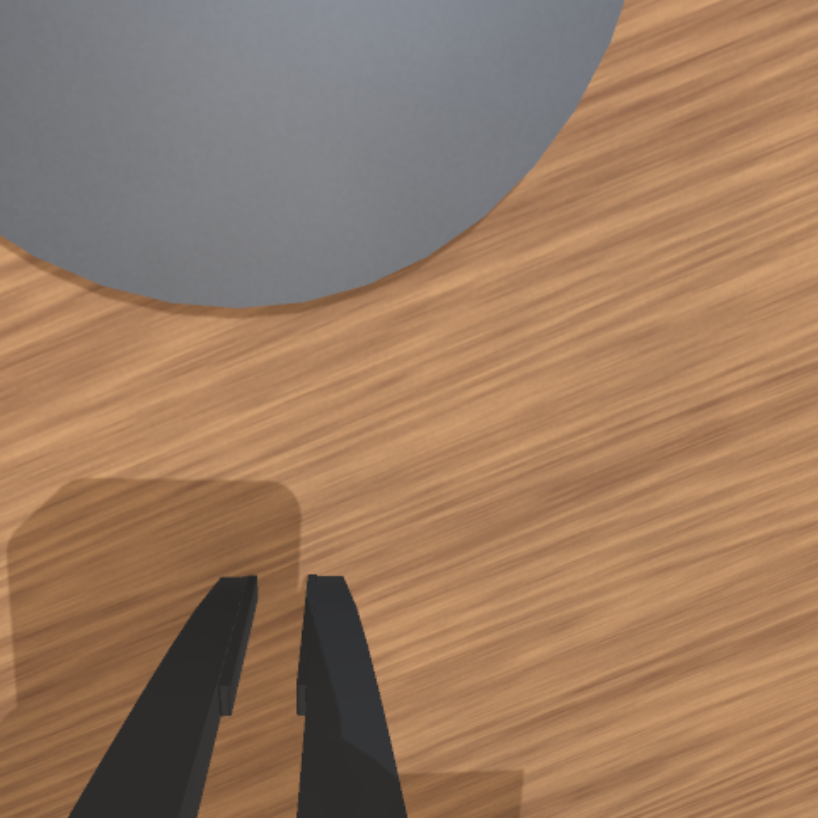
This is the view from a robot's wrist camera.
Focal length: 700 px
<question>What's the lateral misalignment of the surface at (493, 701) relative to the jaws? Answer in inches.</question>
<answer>right by 1.4 inches</answer>
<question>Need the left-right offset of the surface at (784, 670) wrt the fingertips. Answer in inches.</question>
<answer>right by 3.5 inches</answer>
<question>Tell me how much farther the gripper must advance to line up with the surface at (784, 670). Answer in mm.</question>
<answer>around 13 millimetres</answer>
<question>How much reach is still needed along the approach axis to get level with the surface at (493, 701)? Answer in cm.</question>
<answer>around 0.7 centimetres</answer>
